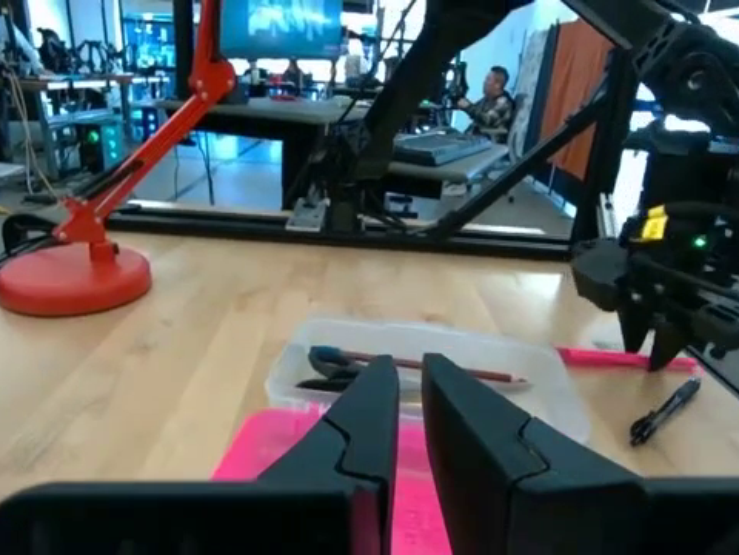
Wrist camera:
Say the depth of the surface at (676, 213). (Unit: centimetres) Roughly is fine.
The camera is 39 centimetres from the surface at (676, 213).
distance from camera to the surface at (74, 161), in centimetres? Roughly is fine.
Looks like 395 centimetres.
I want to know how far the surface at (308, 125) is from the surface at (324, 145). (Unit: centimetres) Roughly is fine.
Around 46 centimetres.
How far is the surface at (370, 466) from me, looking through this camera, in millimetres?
About 61 millimetres from the camera.
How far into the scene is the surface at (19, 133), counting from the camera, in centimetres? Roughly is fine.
I'd estimate 368 centimetres.
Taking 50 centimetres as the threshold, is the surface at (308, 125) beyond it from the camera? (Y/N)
Y
